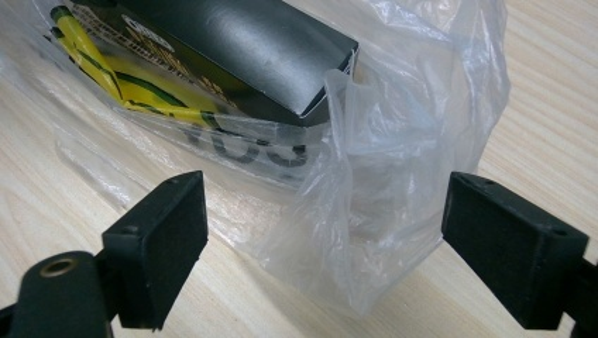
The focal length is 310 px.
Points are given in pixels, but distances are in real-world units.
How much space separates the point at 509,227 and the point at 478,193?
12 mm

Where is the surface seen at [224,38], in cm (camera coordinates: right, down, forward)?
(-3.7, -6.6, 15.4)

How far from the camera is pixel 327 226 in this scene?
0.569ft

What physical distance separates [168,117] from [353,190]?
12.2 centimetres

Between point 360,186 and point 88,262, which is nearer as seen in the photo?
point 88,262

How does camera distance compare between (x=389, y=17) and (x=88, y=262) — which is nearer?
(x=88, y=262)

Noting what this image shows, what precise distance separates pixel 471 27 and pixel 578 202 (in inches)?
5.09

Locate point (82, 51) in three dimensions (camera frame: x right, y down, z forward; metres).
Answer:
(-0.128, -0.070, 0.181)

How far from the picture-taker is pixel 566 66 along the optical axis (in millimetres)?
200

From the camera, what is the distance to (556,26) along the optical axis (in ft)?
0.69

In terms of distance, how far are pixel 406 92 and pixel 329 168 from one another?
0.07 meters

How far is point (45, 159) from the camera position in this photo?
0.635 ft

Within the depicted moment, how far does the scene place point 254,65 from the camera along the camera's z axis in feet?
0.49

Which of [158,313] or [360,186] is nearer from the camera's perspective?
[158,313]

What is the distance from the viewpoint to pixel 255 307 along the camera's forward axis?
164 mm

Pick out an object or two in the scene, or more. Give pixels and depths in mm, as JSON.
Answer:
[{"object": "black box", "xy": [233, 48], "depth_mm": 153}]

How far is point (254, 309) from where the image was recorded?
164mm

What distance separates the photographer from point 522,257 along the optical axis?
6.9 centimetres
